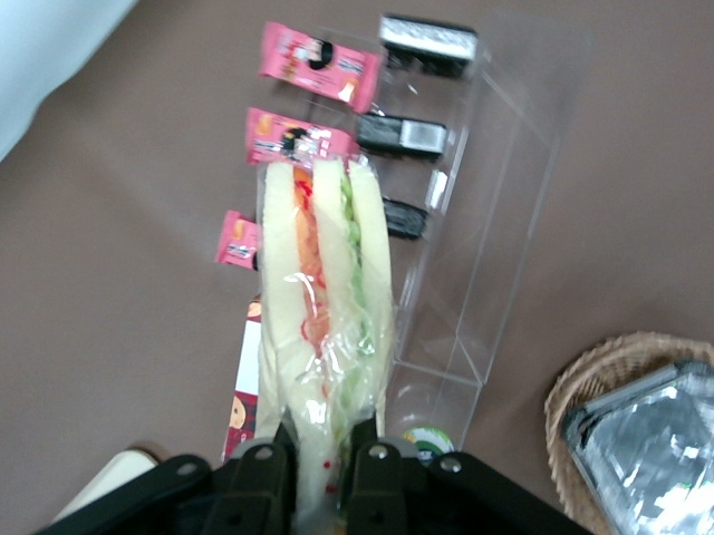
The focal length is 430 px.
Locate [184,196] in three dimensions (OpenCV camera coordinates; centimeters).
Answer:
(-21.5, -8.7, 51.8)

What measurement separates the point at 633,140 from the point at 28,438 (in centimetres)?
84.6

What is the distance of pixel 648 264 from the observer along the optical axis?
47.7cm

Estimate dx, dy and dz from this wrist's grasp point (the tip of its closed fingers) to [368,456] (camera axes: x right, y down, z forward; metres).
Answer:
(0.011, -0.006, -0.047)

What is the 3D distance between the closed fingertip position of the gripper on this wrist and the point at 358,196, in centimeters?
8.2

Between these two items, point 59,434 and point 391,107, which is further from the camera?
point 59,434

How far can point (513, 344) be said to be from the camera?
0.50 m

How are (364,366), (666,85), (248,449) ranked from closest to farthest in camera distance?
1. (248,449)
2. (364,366)
3. (666,85)

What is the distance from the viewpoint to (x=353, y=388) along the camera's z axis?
13.3 cm

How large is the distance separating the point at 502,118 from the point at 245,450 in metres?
0.46

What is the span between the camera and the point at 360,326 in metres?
0.14

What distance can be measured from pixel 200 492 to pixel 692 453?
1.765ft

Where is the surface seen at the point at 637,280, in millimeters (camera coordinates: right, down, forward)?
(311, 14, 481)

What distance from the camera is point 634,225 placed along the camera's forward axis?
1.553ft

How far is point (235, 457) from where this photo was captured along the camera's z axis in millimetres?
109

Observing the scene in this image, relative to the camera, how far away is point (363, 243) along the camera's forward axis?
15.4 cm

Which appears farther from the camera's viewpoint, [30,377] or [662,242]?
[30,377]

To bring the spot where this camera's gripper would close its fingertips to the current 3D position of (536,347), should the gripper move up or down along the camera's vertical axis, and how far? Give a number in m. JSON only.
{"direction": "down", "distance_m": 0.039}

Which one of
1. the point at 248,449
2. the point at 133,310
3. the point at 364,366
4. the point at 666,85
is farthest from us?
the point at 133,310

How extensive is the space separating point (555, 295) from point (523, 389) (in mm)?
118

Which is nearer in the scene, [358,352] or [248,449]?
[248,449]

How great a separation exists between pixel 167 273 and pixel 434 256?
1.075ft

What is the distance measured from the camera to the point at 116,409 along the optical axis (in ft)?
1.85

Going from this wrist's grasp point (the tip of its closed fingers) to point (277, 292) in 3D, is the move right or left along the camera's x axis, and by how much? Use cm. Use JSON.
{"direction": "left", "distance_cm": 1.8}

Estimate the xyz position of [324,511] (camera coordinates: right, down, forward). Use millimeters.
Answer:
(-11, 68, 119)

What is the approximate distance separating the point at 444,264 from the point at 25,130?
1.772 feet

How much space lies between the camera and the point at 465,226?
49.1 centimetres
